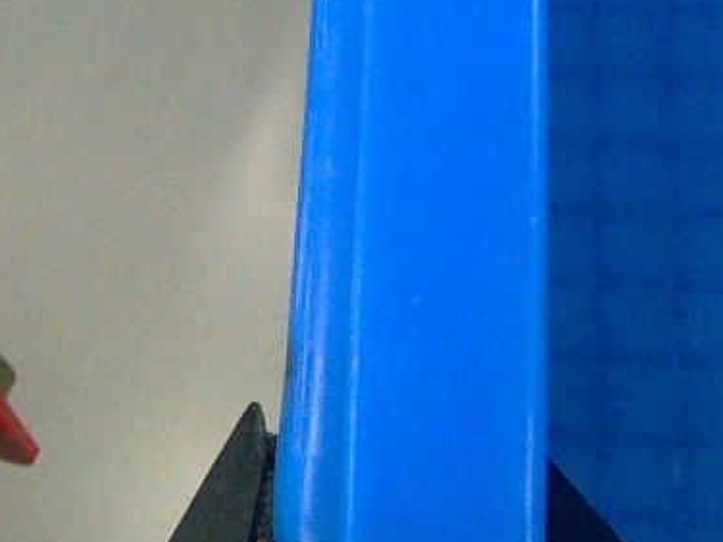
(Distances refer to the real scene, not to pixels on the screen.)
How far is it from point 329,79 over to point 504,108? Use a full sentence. Point 329,79 and point 504,108 are 0.6 inches apart.
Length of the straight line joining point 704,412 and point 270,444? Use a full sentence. The straight-line distance between point 704,412 and point 270,444 is 6.7 inches.
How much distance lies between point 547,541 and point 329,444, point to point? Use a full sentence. Taking depth into account, point 547,541 and point 329,444 are 0.8 inches apart.
